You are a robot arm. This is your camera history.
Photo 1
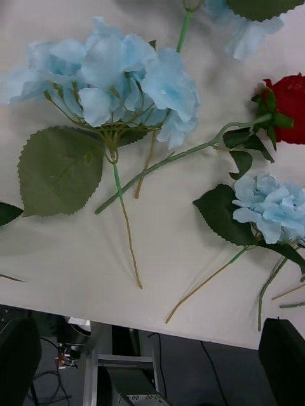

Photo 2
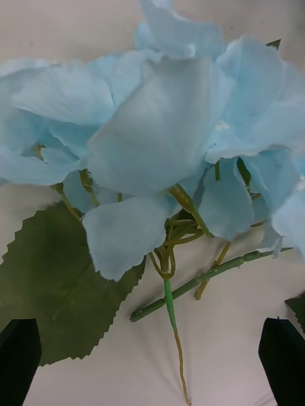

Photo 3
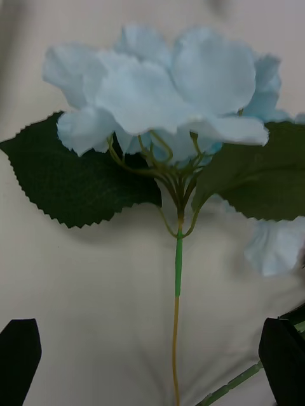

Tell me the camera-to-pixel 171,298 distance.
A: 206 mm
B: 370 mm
A
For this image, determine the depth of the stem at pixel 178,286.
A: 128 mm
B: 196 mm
B
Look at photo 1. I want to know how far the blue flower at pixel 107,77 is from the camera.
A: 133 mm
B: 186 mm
B
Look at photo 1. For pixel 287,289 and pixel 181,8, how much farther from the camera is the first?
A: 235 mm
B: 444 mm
A
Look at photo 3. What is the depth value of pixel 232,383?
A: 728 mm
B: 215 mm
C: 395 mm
B
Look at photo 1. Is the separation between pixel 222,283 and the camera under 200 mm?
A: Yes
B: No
B
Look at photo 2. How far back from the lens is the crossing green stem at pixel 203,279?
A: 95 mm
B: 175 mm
B
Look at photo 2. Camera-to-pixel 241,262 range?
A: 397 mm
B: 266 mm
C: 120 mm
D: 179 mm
D
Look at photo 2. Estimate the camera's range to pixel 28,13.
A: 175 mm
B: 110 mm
B
